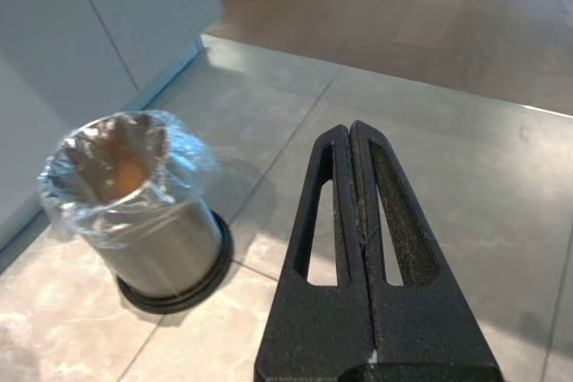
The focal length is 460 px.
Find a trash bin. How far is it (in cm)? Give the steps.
Location: (127, 173)
Edges: (76, 130), (222, 278)
Size in the image = √((222 - 76)² + (278 - 130)²) = 208 px
True size ≈ 35.6 cm
Distance = focal length · true size / size in the image = 460 · 35.6 / 208 = 78.7 cm
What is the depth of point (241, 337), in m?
0.775
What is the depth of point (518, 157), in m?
0.928
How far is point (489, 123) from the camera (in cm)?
99.5
